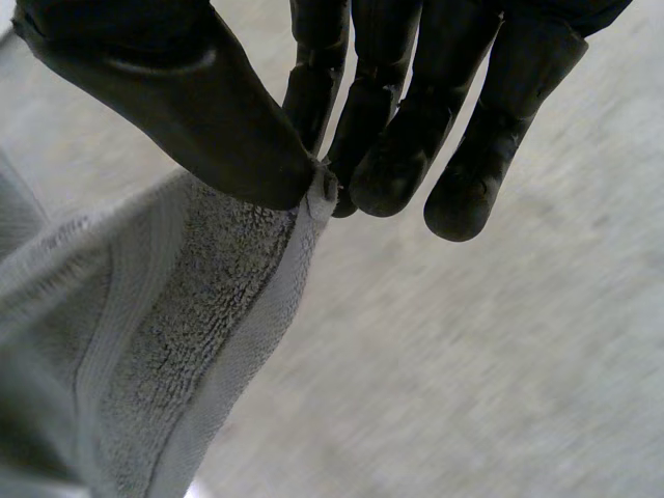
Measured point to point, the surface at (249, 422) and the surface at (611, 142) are 58 cm apart.
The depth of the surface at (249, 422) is 53 cm.
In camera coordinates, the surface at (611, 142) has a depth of 51 cm.
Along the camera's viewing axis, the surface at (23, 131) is 70 cm out.
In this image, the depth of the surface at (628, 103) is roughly 52 cm.
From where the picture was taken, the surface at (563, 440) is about 46 cm away.
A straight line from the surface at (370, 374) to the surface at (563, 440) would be 23 cm long.
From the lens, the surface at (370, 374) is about 51 cm away.
